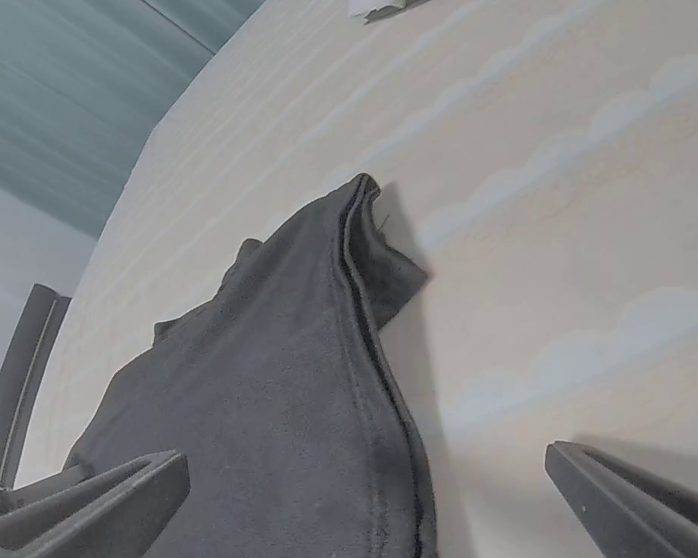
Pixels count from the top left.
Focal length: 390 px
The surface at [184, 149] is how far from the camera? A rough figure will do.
67 cm
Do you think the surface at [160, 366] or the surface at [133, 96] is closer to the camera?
The surface at [160, 366]
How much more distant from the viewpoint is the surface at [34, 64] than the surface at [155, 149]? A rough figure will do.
34 cm
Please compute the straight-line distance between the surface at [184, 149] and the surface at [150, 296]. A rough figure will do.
37 cm
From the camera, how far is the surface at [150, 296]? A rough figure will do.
42 cm
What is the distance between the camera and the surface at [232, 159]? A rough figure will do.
42 cm
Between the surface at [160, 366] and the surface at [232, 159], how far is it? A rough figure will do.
25 cm
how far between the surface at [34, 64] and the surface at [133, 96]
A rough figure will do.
53 cm
